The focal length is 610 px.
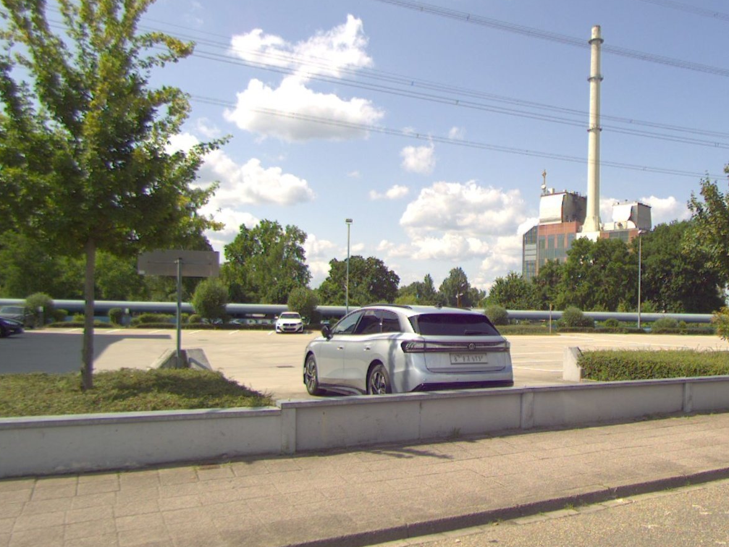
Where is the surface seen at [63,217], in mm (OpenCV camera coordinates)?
(-3239, -571, 7231)

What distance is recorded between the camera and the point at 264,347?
76.6 ft

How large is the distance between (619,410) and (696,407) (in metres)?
1.51

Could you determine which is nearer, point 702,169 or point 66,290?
point 702,169

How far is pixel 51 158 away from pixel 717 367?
1008 centimetres

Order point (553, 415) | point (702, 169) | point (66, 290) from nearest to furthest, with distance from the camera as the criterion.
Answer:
point (553, 415) < point (702, 169) < point (66, 290)

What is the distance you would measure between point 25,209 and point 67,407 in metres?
2.62

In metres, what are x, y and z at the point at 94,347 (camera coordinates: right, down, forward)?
(-8.72, 2.37, 21.33)

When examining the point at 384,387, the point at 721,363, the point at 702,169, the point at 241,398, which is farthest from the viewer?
the point at 702,169

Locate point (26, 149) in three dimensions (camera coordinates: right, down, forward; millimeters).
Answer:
(-3655, -1284, 7377)

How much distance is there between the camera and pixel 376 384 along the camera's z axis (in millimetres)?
8120

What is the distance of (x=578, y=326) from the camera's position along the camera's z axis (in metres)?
48.4

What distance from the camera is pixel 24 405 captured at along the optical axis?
19.2 ft

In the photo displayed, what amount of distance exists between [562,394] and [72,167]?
6.21m

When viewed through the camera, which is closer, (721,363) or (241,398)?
(241,398)

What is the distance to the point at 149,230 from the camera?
26.4ft

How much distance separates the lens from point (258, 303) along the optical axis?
59.8m

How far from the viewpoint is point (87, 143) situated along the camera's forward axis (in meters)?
6.80

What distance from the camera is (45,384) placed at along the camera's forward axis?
22.8 ft

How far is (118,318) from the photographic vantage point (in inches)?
1862

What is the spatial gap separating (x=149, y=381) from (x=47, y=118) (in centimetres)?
314

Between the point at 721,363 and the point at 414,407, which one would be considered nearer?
the point at 414,407

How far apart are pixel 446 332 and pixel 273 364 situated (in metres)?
9.56
